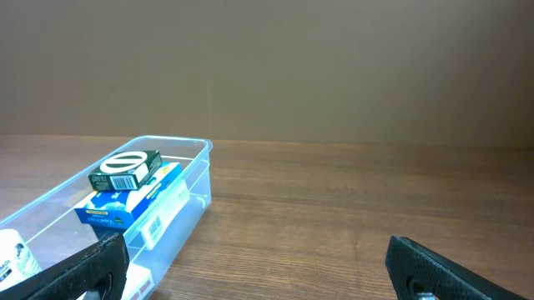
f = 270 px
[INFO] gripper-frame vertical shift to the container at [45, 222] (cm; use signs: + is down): 11.8
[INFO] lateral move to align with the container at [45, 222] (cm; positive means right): -23.4
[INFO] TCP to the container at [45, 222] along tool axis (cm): 15.3
